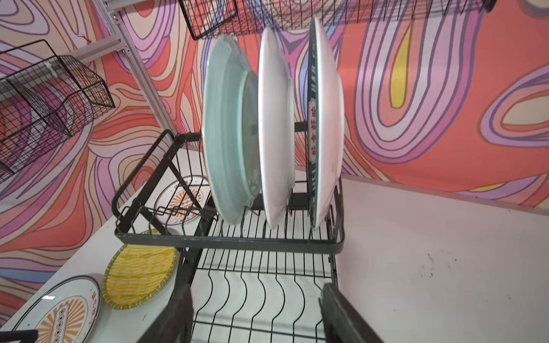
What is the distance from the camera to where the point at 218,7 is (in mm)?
479

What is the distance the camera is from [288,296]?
38.5 centimetres

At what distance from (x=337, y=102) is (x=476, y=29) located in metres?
0.372

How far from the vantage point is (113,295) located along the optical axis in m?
0.415

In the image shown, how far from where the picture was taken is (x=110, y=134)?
2.057 feet

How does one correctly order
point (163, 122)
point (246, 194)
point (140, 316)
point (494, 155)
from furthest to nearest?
1. point (163, 122)
2. point (494, 155)
3. point (140, 316)
4. point (246, 194)

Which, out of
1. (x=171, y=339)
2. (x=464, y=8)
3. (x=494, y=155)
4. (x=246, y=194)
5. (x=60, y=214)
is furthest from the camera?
(x=60, y=214)

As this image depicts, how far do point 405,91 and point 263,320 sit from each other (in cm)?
48.9

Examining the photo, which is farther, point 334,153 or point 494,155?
point 494,155

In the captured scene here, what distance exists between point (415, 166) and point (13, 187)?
38.21 inches

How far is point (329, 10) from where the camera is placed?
1.356 ft

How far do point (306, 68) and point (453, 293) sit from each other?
0.480 metres

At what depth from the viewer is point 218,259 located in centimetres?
46.3

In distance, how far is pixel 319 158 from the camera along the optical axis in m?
0.142

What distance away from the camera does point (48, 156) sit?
1.632ft

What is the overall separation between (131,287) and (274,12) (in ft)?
2.088

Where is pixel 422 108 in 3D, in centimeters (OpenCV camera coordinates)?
(29.2, -11.8, 45.5)

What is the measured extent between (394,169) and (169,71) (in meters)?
0.703

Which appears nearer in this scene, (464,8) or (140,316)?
(464,8)

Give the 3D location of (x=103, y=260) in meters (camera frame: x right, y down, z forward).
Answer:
(-0.447, 0.217, 0.499)

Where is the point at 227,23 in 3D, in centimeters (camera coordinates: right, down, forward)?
(-9.4, -27.3, 41.1)

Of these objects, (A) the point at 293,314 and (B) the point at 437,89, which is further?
(B) the point at 437,89

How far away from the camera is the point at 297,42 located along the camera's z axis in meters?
0.467
